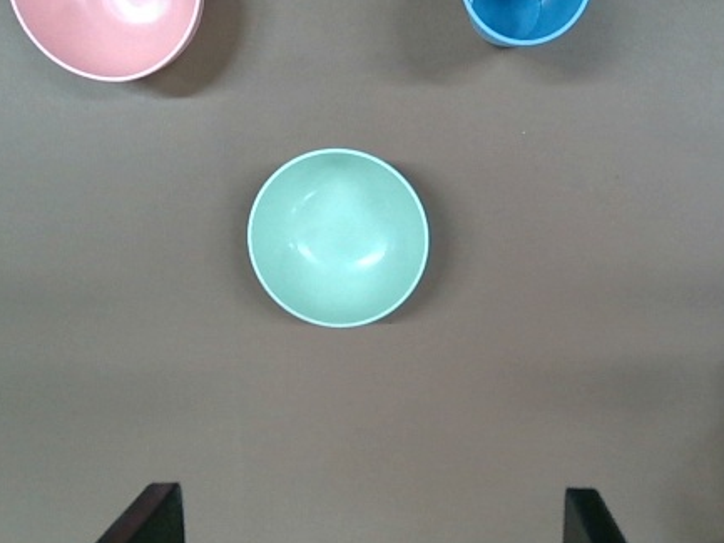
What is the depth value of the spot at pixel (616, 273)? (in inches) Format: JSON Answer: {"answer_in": 20.8}
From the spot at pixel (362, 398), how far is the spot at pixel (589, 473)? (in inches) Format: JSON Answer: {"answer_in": 8.5}
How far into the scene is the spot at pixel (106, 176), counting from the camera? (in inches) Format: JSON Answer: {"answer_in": 21.8}
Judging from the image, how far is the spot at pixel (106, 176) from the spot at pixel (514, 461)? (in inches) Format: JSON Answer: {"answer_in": 16.8}
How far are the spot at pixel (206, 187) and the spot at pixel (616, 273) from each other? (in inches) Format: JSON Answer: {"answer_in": 13.7}
